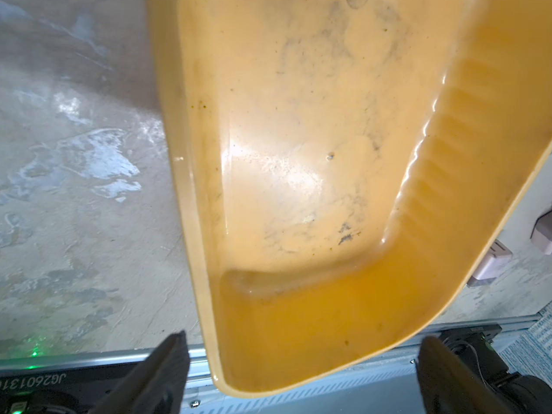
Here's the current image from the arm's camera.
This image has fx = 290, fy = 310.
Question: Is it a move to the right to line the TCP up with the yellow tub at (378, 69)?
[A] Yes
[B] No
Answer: [A]

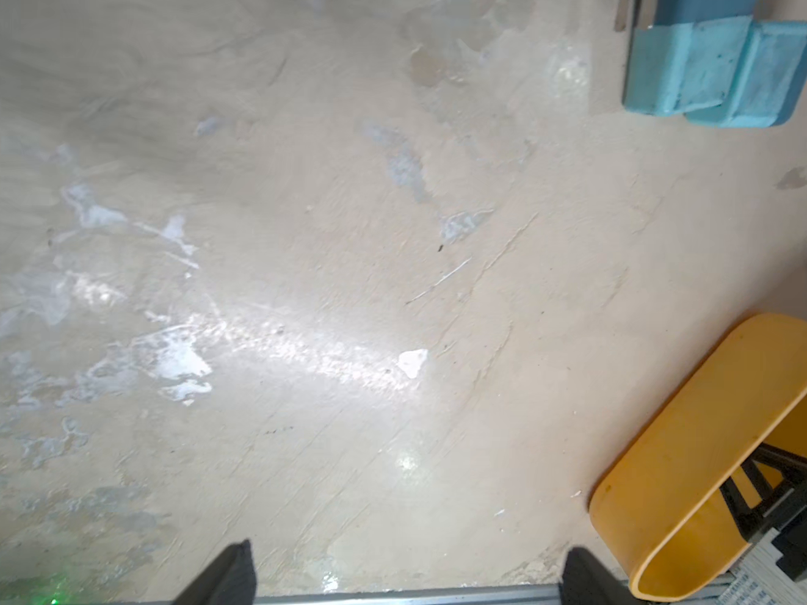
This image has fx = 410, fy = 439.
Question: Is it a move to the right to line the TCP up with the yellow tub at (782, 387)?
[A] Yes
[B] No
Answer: [A]

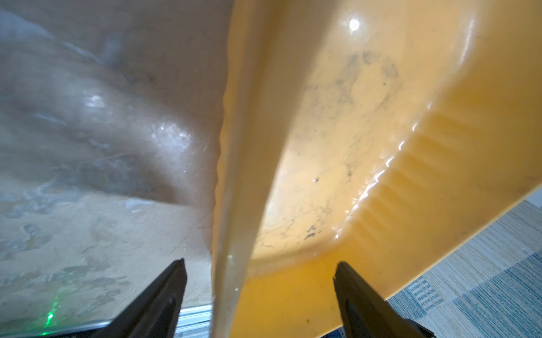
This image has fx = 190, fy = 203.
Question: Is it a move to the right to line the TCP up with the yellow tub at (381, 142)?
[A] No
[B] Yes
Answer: [B]

